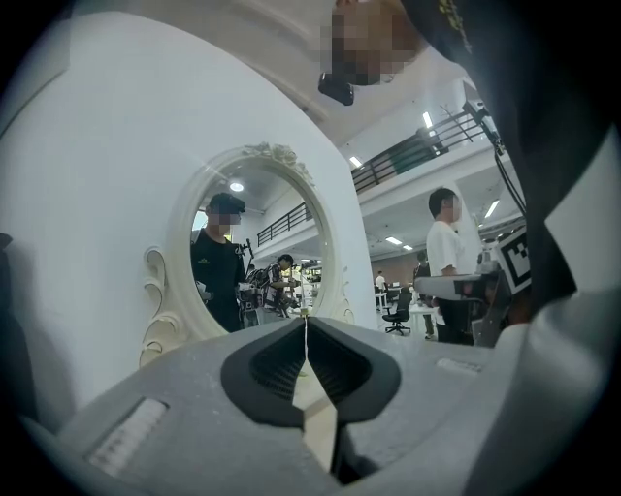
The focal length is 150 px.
Question: Distance between pixel [419, 206] and pixel [185, 326] please
Answer in centimeters. Reply in plain English.
Answer: 387 centimetres or so.

Question: Estimate depth: pixel [361, 239]. Answer in centimeters. Reply in plain English.
Answer: Around 87 centimetres.

Question: Pick the nearer of pixel [348, 211] and pixel [185, 326]. Reply in plain English.
Answer: pixel [185, 326]

Question: What is the depth value of pixel [310, 116], in centimeters? Reply in plain English.
Answer: 358 centimetres.

Question: How much distance separates the camera from pixel [424, 169], in centimeters? Reply in plain English.
Answer: 218 centimetres from the camera.

Question: Which has the lower depth value, pixel [374, 220] or pixel [419, 206]? Reply in plain English.
Answer: Pixel [419, 206] is closer.

